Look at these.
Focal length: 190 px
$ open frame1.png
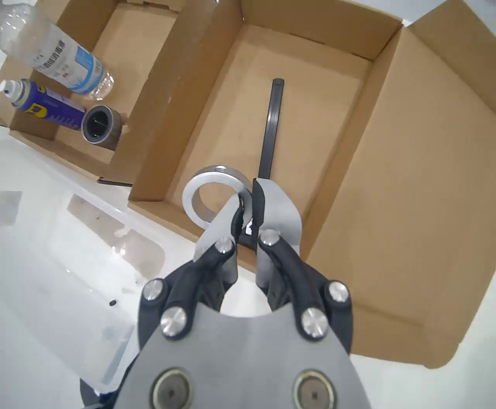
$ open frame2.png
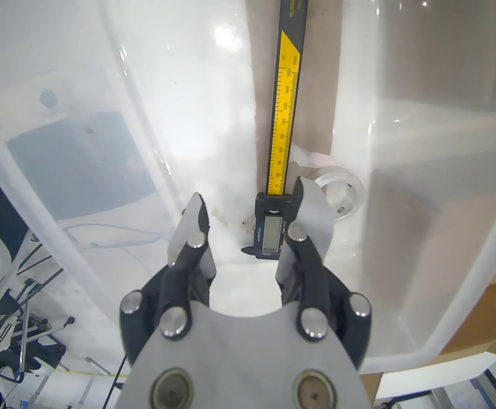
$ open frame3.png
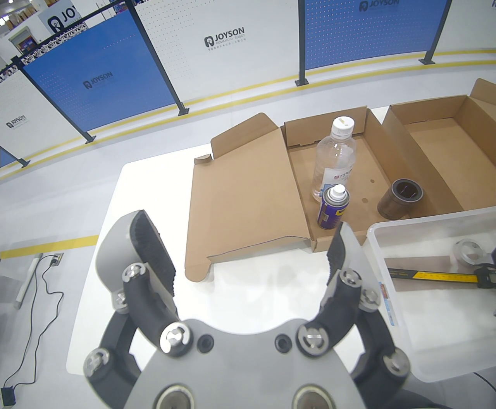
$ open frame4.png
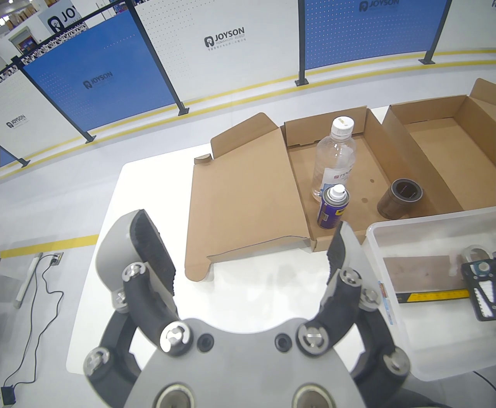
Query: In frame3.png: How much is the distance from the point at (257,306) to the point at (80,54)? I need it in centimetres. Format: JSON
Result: {"value_cm": 286.3}
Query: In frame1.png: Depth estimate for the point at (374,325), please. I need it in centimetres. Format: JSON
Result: {"value_cm": 18.5}
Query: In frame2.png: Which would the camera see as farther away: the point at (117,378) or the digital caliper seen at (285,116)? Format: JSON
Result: {"value": "point at (117,378)"}
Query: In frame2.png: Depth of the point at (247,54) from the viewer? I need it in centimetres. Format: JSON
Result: {"value_cm": 11.8}
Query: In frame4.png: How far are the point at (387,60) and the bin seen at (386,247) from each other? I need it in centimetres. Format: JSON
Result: {"value_cm": 279.8}
